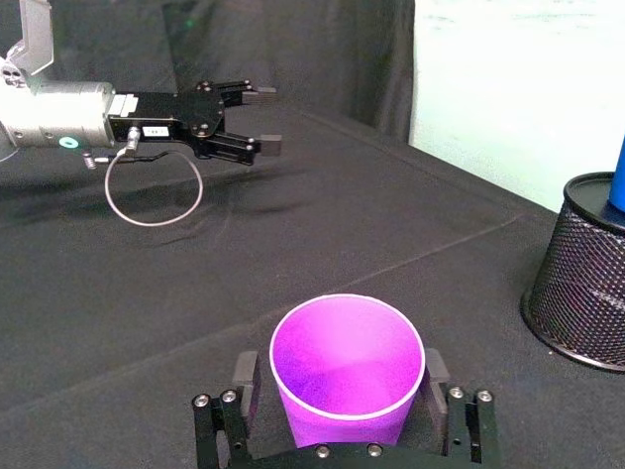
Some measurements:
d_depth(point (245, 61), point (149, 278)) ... 43.7 centimeters
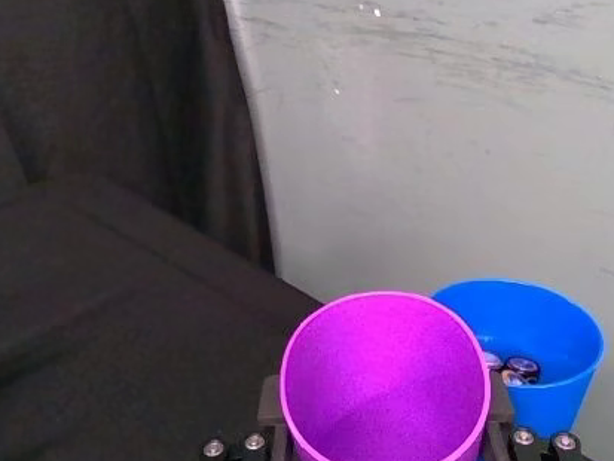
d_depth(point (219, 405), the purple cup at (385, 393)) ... 24.9 centimeters
